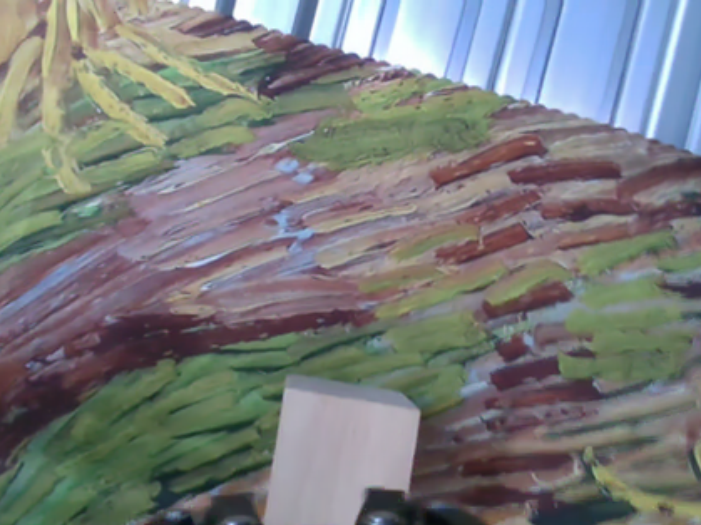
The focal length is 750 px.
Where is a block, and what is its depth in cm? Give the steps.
Pixel: (348, 425)
Edges: (274, 452), (409, 474)
Span in the image = sqrt((409 - 274)^2 + (474 - 452)^2) = 137 px
True span ≈ 5.9 cm
Depth = focal length * true span / span in the image = 750 * 5.9 / 137 = 32.3 cm
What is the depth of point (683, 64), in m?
0.39
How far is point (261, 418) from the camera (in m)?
0.38
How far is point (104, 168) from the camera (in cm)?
37.9
